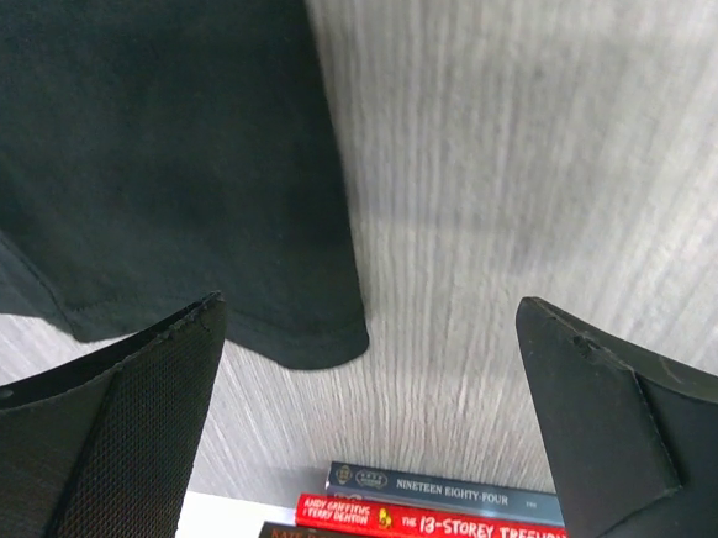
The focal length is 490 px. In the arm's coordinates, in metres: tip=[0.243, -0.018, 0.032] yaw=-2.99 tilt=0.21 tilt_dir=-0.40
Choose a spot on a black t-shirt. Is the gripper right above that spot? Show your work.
Black t-shirt: pixel (165, 158)
Going straight down, the gripper lands at: (388, 256)
Error right in the image ≈ -0.067 m
Error up in the image ≈ 0.034 m
Image right, in the arm's axes = (cos(yaw), sin(yaw)) = (cos(-2.99), sin(-2.99)) = (-0.989, -0.151)
Image up, in the arm's axes = (-sin(yaw), cos(yaw)) = (0.151, -0.989)
Move = error right × image right + error up × image up = -0.067 × (-0.989, -0.151) + 0.034 × (0.151, -0.989) = (0.071, -0.024) m
Target = tip + move = (0.243, -0.018) + (0.071, -0.024) = (0.314, -0.042) m
Length of the move = √(0.071² + (-0.024)²) = 0.075 m
Lined up (within 0.02 m)? 0.075 ≥ 0.02, so no
